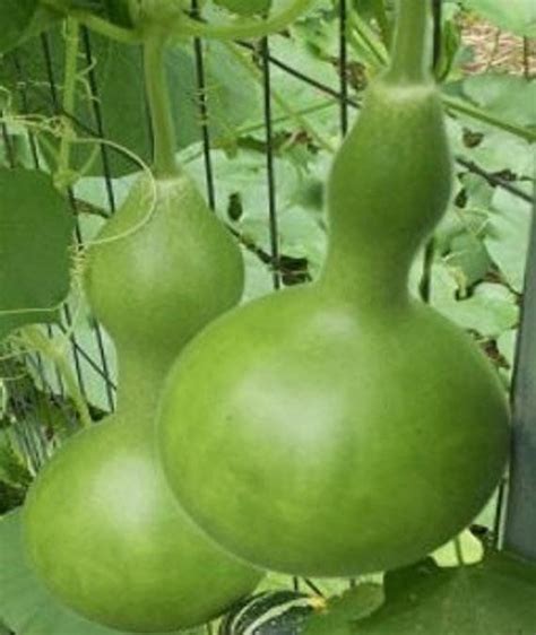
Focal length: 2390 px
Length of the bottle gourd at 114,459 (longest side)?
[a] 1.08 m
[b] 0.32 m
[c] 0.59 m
[b] 0.32 m
